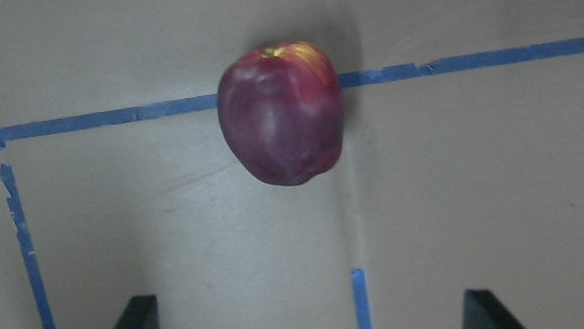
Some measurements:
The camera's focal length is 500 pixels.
Prompt: Give the distance from the end effector fingertips to the maroon apple.
1. 6.3cm
2. 13.1cm
Response: 2

